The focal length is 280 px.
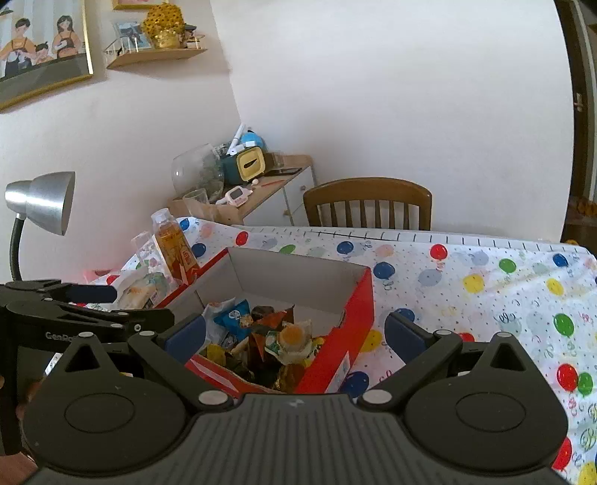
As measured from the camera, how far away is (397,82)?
91.8 cm

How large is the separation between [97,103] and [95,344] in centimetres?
97.1

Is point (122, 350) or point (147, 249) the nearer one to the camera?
point (122, 350)

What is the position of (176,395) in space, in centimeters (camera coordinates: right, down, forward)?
(-2.7, 3.4, 5.4)

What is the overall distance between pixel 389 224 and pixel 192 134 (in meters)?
0.86

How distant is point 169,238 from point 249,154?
67.7 cm

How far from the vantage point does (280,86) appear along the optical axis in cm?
113.1

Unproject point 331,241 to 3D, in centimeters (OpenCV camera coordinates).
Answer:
(8.4, -1.7, 64.2)

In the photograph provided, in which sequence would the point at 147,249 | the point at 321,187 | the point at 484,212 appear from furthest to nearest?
the point at 484,212 → the point at 321,187 → the point at 147,249

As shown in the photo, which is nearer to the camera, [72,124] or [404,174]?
[72,124]

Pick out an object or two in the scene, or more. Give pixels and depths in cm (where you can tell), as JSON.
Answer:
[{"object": "clear-wrapped orange cake", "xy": [292, 335]}, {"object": "red cardboard box", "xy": [358, 309], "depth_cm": 33.7}, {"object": "orange drink bottle", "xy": [173, 248], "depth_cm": 57.3}, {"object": "blue packet", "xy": [234, 317], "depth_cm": 42.5}, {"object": "silver lamp", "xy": [44, 201]}]

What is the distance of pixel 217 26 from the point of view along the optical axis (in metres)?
1.04

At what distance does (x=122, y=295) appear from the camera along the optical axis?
471 millimetres

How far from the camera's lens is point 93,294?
0.21 m

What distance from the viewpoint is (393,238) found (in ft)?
1.96

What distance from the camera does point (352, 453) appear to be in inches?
1.57

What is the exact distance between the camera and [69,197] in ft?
1.42

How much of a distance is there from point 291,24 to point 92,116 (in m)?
0.90
